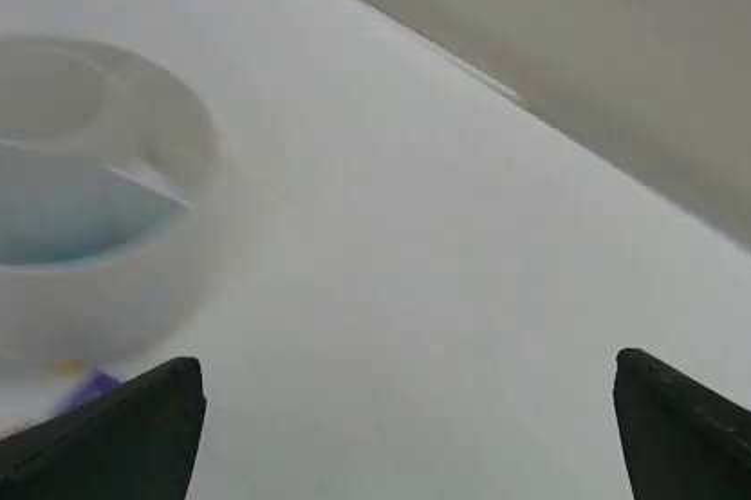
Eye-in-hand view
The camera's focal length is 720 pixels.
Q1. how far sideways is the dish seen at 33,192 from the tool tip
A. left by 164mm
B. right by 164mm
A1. A

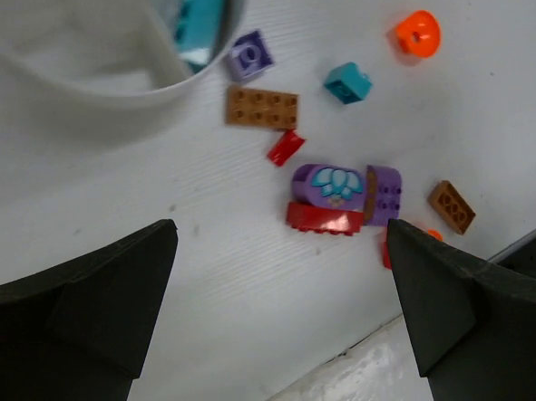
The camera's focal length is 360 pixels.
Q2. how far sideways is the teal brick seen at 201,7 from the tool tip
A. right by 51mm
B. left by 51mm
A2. B

